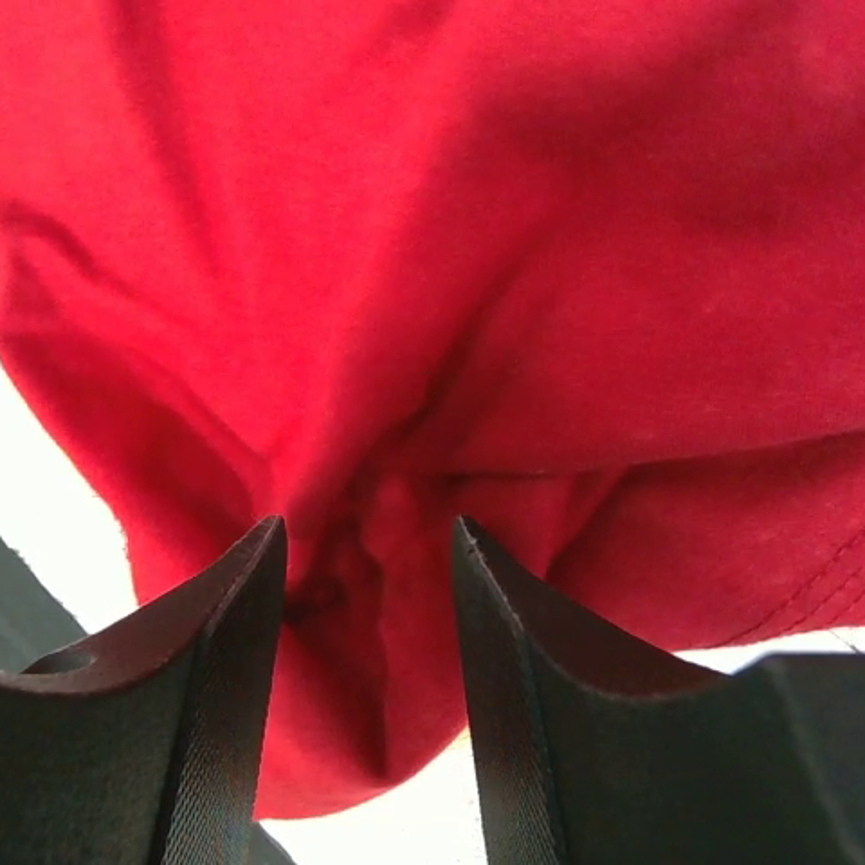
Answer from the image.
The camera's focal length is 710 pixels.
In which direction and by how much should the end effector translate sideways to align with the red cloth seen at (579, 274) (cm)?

right by 4.2

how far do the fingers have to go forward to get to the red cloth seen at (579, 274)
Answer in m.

0.033

